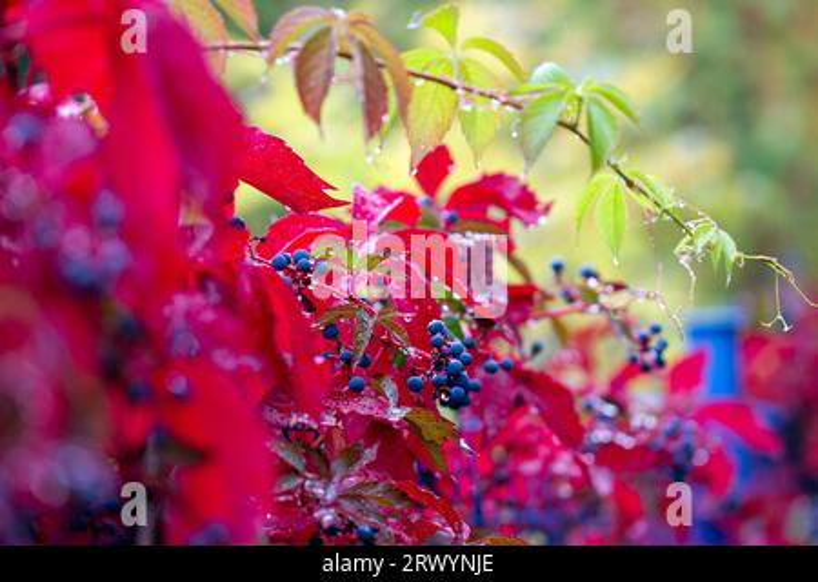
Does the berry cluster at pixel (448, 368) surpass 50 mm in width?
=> no
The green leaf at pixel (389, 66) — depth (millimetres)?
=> 828 mm
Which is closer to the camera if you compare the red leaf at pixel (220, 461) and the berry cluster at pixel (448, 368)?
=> the red leaf
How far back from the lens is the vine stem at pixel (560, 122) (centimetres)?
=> 102.1 cm
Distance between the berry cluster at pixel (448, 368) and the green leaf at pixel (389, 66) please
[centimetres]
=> 20.1 cm
